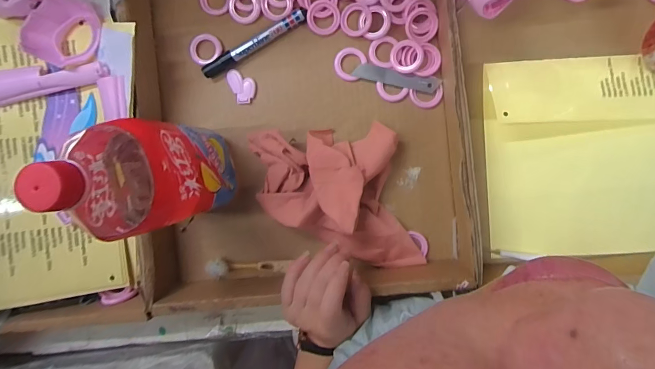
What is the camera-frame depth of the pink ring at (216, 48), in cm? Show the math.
Edges: (190, 56), (220, 41)
True span parallel to the image plane ≈ 4.0 cm
Apparent span = √((220 − 190)² + (56 − 41)²) = 34 px
Focal length ≈ 360 px
Distance = focal length × true span ÷ apparent span = 360 × 4.0 ÷ 34 = 42.4 cm
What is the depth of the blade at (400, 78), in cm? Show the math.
Edges: (354, 69), (438, 86)
True span parallel to the image plane ≈ 9.8 cm
Apparent span = √((438 − 354)² + (86 − 69)²) = 86 px
Distance = focal length × true span ÷ apparent span = 360 × 9.8 ÷ 86 = 41.0 cm
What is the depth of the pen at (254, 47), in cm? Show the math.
Edges: (203, 75), (307, 12)
True span parallel to the image plane ≈ 13.9 cm
Apparent span = √((307 − 203)² + (75 − 12)²) = 122 px
Distance = focal length × true span ÷ apparent span = 360 × 13.9 ÷ 122 = 41.0 cm
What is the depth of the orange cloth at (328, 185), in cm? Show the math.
Edges: (250, 138), (426, 261)
True span parallel to the image plane ≈ 23.3 cm
Apparent span = √((426 − 250)² + (261 − 138)²) = 215 px
Distance = focal length × true span ÷ apparent span = 360 × 23.3 ÷ 215 = 39.0 cm
